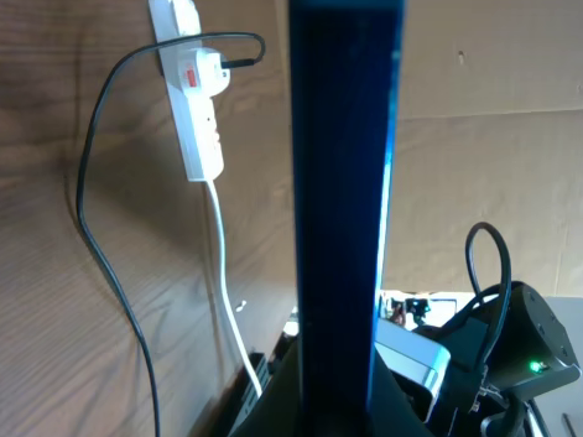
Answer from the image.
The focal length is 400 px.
(1) how far away is the spot at pixel [418, 156] from the camera in this shot
Report lengths in m.
Solution: 0.844 m
(2) how far away is the spot at pixel [149, 239] from the camera in this shot
Report lengths in m.
Solution: 0.437 m
(3) how far away is the spot at pixel [131, 123] from the camera in this shot
Report lengths in m.
Solution: 0.414 m
(4) how far away is the spot at pixel [378, 22] from the camera in this shot
Report lengths in m.
Solution: 0.040 m
(5) how far away is the spot at pixel [385, 358] from the camera in this shot
Report lengths in m.
Solution: 0.179 m
(6) how far away is the spot at pixel [228, 399] from the camera in this shot
Report lengths in m.
Solution: 0.603 m
(7) How far is the spot at pixel [577, 415] from me, looking through this camera in m?
Solution: 3.554 m
